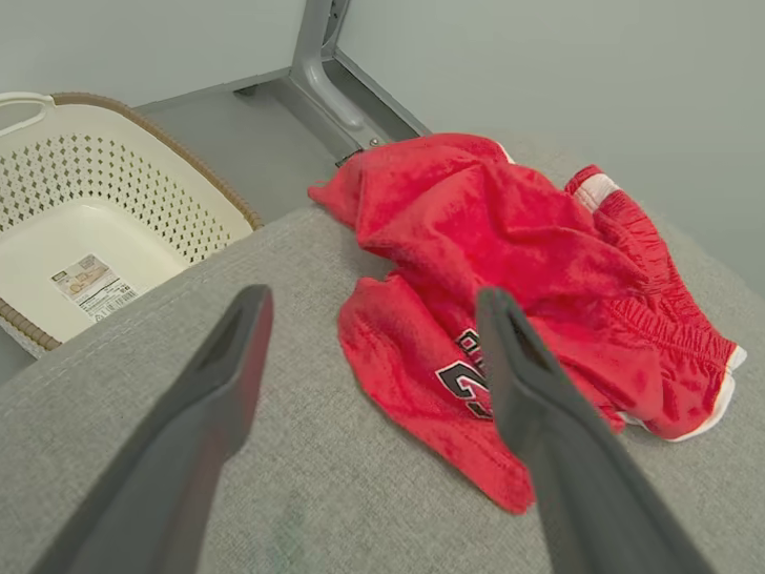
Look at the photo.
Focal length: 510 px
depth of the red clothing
~24.4 cm.
